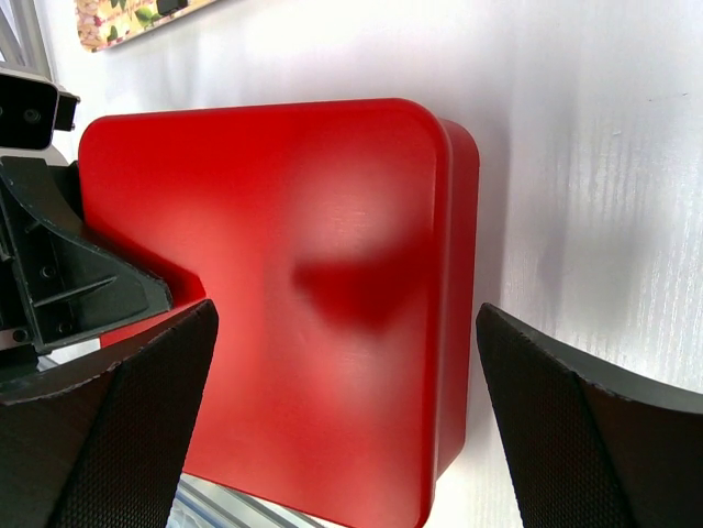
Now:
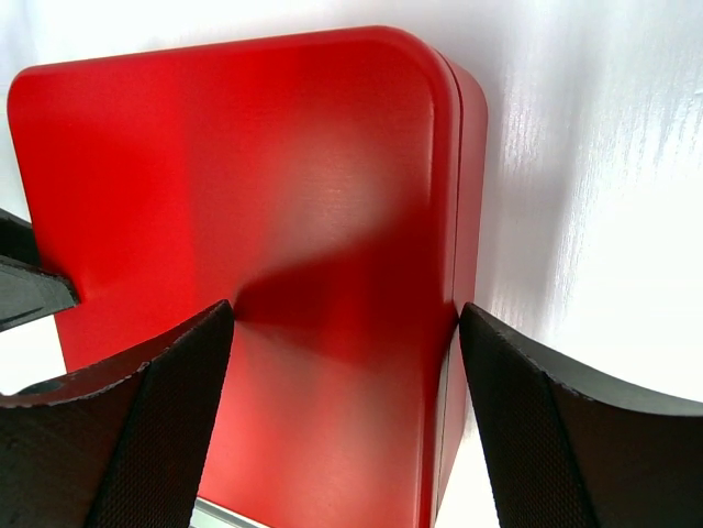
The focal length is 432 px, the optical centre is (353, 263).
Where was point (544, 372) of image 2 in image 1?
on the gripper
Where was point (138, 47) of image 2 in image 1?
hidden
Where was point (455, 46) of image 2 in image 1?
[464, 108]
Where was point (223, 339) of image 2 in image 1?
on the gripper
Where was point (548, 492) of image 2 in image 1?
on the gripper
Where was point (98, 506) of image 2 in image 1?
on the gripper
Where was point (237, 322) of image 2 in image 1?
moved
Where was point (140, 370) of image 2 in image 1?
on the gripper
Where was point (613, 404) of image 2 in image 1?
on the gripper
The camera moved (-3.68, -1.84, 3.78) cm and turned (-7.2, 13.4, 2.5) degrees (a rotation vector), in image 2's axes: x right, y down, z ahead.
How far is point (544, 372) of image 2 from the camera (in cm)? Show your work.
In image 1: it moves with the camera, so can't triangulate
Depth by eye: about 8.8 cm
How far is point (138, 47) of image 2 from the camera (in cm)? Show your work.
In image 1: hidden, so can't triangulate
Depth by eye: about 22.2 cm
